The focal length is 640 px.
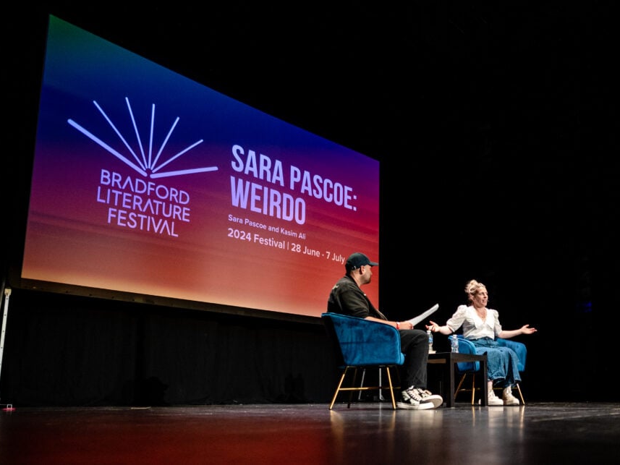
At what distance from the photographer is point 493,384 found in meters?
5.27

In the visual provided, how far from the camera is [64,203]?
4329mm

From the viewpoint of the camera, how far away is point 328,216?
6380 mm

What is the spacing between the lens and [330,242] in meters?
6.35

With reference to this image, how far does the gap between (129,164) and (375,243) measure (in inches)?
121

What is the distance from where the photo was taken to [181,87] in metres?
5.29

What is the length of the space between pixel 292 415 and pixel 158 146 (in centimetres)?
267

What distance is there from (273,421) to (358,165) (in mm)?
4651

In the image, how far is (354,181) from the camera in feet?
22.4

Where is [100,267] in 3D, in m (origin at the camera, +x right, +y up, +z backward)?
(-1.50, -0.25, -4.50)

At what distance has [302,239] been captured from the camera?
6043 mm

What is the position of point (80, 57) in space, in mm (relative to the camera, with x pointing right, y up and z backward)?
(-1666, 1272, -4583)

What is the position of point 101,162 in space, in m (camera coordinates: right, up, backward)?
(-1.51, 0.51, -4.58)

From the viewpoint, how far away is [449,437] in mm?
1682

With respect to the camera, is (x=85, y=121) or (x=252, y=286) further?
(x=252, y=286)

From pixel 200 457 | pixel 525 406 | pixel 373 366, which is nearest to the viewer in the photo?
pixel 200 457

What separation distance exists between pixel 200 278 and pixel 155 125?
4.19 feet

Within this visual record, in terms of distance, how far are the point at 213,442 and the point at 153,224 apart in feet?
11.5

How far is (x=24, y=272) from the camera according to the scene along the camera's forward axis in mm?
4079

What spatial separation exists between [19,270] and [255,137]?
248cm

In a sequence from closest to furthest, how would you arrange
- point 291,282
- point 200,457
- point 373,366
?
point 200,457, point 373,366, point 291,282

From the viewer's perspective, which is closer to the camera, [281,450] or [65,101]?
[281,450]

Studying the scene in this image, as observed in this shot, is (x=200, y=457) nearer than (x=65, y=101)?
Yes
